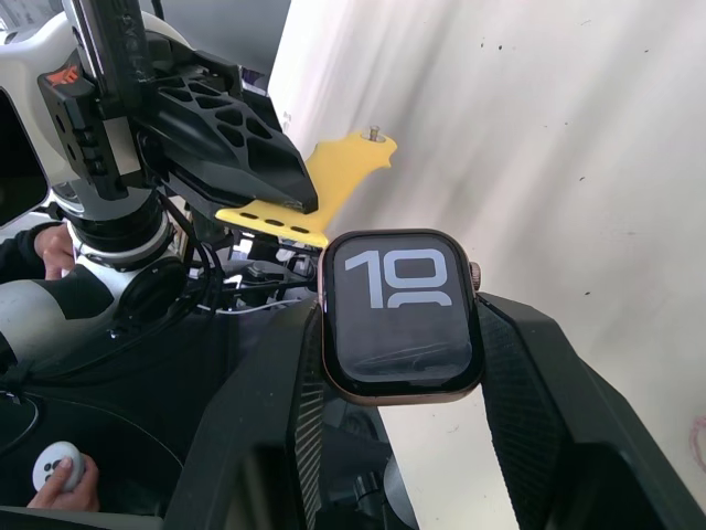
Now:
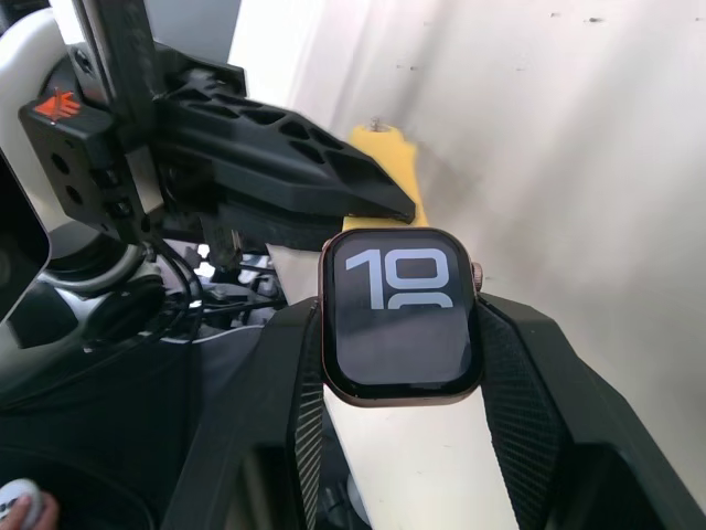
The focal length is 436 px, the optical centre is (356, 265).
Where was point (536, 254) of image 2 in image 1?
[661, 252]
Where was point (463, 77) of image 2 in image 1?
[569, 45]
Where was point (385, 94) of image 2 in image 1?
[465, 65]
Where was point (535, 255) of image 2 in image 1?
[659, 253]
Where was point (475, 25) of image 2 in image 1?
out of view
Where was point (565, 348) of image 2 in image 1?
on the gripper
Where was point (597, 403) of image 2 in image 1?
on the gripper
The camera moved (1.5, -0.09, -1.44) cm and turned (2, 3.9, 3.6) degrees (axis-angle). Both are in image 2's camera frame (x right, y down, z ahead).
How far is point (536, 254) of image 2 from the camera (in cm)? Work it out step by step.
Same point in image 1: (661, 252)
Lens distortion: small
Corrected for the turn = (661, 252) rotated by (-2, -3.9, -3.6) degrees = (618, 250)
Parallax in x = 618 - 536 = 82 px
Pixels from centre = 618 - 356 = 262 px
Depth = (focal length * move right - pixels from centre * move ahead) / parallax = (436 * 1.5 - 262 * (-1.44)) / 82 = (654 - (-377.28)) / 82 = 1031.28 / 82 = 12.6 cm
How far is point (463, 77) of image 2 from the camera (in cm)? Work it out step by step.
Same point in image 1: (569, 45)
Lens distortion: small
Corrected for the turn = (569, 45) rotated by (-2, -3.9, -3.6) degrees = (517, 58)
Parallax in x = 517 - 463 = 54 px
Pixels from centre = 517 - 356 = 161 px
Depth = (focal length * move right - pixels from centre * move ahead) / parallax = (436 * 1.5 - 161 * (-1.44)) / 54 = (654 - (-231.84)) / 54 = 885.84 / 54 = 16.4 cm
